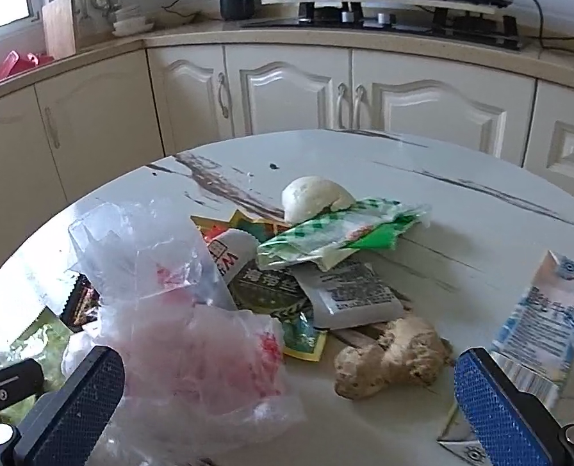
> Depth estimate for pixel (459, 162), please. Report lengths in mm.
410
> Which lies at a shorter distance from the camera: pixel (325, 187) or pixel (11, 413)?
pixel (11, 413)
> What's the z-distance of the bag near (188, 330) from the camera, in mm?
157
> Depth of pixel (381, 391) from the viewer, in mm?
192
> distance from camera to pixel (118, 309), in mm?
155
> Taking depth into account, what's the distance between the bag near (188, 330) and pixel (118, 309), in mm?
31
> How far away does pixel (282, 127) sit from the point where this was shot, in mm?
1065
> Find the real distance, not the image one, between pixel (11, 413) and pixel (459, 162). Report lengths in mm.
456
